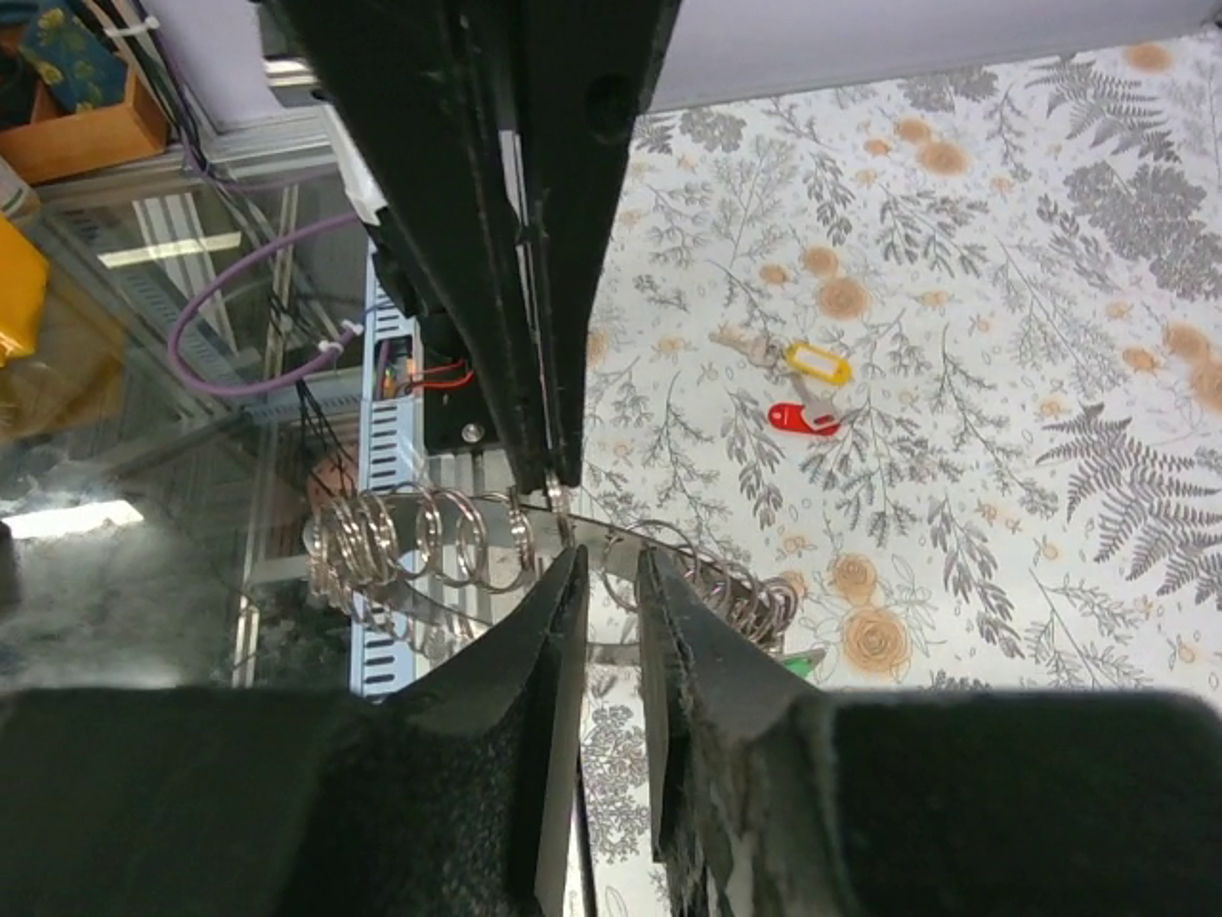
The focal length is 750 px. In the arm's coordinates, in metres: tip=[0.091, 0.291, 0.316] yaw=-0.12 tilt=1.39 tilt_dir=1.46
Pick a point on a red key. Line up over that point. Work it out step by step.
Red key: at (787, 419)
Spot straight below the gripper: (663, 772)
Gap right in the image ≈ 0.093 m
Gap up in the image ≈ 0.226 m
Image right, in the arm's axes = (cos(yaw), sin(yaw)) = (cos(-0.12), sin(-0.12)) = (0.993, -0.120)
Image up, in the arm's axes = (-sin(yaw), cos(yaw)) = (0.120, 0.993)
Move = gap right × image right + gap up × image up = 0.093 × (0.993, -0.120) + 0.226 × (0.120, 0.993) = (0.119, 0.213) m
New position = tip + move = (0.091, 0.291) + (0.119, 0.213) = (0.210, 0.504) m
Length of the move = √(0.119² + 0.213²) = 0.244 m
Lined up to begin with (within 0.02 m)? 0.244 ≥ 0.02, so no
